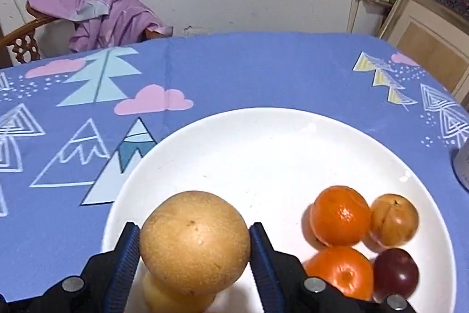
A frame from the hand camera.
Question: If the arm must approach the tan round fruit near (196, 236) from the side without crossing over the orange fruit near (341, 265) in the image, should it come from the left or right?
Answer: left

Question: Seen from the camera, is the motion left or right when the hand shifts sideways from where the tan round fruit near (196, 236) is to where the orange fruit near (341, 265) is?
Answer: right

